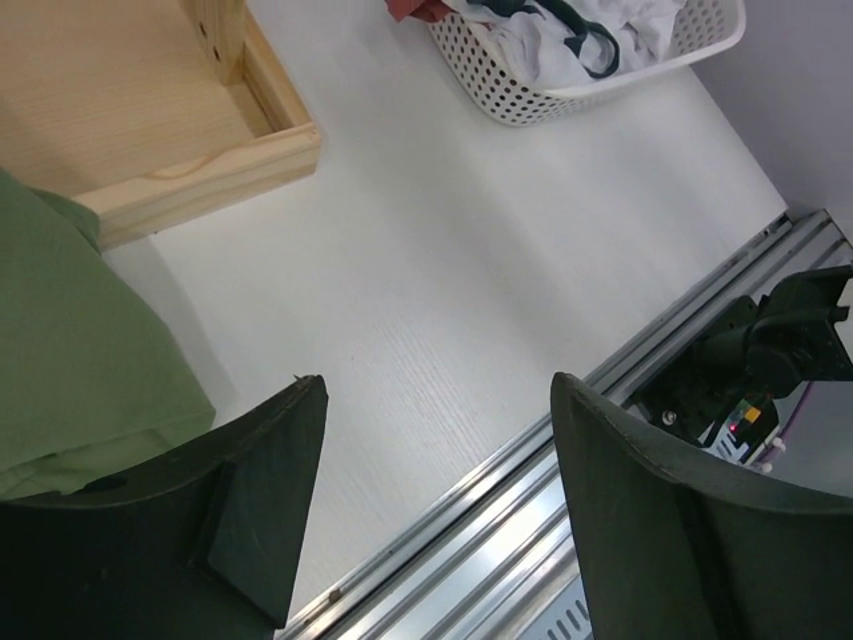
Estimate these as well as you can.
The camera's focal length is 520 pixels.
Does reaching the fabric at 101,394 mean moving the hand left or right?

left

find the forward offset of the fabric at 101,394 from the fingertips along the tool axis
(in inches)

2.9 inches

